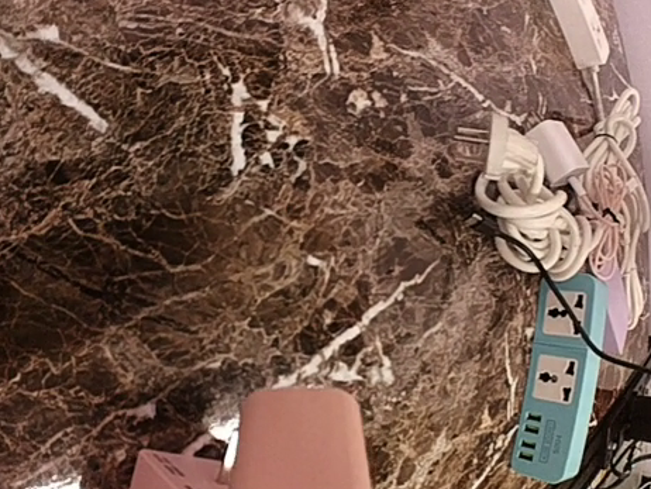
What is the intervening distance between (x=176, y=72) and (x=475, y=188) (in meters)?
0.19

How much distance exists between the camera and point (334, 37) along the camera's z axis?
0.22 metres

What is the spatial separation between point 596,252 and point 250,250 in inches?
10.87

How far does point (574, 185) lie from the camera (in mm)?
325

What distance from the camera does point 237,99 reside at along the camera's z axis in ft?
0.61

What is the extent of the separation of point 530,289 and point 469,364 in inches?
3.71

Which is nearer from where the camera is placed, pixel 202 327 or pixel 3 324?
pixel 3 324

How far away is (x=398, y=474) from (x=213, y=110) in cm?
20.8

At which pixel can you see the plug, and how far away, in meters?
[510,150], 0.215 meters

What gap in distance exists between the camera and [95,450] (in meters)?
0.14

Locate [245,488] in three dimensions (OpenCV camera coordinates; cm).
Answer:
(-1.3, 4.1, 7.4)

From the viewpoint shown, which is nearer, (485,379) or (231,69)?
(231,69)

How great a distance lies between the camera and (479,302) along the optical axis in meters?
0.29

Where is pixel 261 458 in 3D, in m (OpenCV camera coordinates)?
(-0.011, 0.039, 0.081)

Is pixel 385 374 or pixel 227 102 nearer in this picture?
pixel 227 102

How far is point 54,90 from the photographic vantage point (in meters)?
0.14

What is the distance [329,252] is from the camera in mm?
215

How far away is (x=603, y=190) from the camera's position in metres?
0.36
